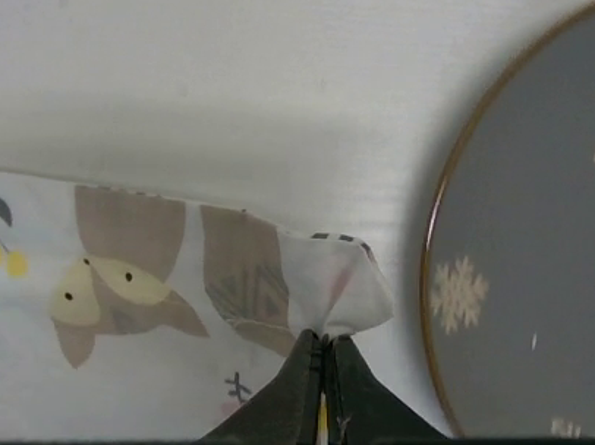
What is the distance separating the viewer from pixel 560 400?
0.20m

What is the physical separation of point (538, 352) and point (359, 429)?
5.50 inches

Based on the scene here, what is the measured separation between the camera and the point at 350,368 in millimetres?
113

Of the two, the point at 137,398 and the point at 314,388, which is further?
the point at 137,398

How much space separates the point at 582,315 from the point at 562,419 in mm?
38

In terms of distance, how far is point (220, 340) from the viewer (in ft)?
0.66

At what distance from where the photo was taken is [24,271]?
202mm

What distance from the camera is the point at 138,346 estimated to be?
0.20m

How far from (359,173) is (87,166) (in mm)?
96

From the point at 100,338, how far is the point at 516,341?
146 mm

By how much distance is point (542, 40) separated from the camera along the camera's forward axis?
186mm

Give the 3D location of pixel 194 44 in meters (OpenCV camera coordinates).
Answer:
(-0.036, -0.062, 0.206)

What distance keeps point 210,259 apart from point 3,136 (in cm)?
8.4

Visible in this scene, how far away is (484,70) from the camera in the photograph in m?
0.21

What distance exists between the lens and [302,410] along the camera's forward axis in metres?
0.09

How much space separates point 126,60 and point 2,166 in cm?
5.7

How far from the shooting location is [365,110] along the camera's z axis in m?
0.21

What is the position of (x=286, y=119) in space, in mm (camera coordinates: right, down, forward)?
(-4, -36, 206)

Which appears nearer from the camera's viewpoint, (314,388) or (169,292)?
(314,388)

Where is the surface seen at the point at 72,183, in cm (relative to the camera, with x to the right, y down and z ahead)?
(-7.6, -1.3, 20.0)
